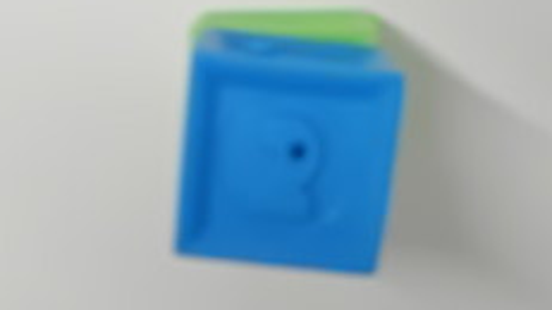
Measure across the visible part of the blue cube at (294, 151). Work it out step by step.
Physical span ≈ 5.3 cm
Endpoints: (184, 139), (392, 163)
Span in pixels = √((392 - 184)² + (163 - 139)²) = 209 px
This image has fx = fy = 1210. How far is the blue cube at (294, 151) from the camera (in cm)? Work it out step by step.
Depth = focal length · physical span / span in pixels = 1210 · 5.3 / 209 = 30.7 cm
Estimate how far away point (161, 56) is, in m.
0.399
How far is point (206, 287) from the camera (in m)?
0.421
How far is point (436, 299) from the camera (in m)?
0.424
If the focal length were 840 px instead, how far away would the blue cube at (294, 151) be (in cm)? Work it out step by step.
Depth = focal length · physical span / span in pixels = 840 · 5.3 / 209 = 21.3 cm
